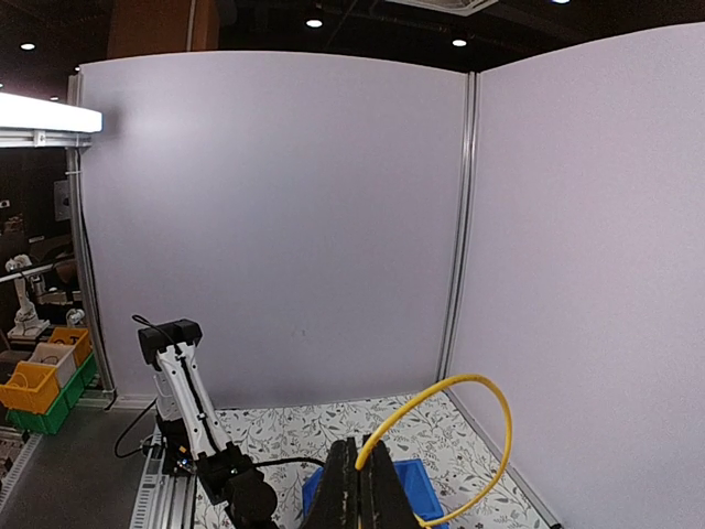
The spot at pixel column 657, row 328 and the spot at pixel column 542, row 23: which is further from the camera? Looks like the spot at pixel column 542, row 23.
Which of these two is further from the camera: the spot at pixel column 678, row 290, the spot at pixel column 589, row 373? The spot at pixel column 589, row 373 is the more distant one.
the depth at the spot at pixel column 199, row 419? 19.2 inches from the camera.
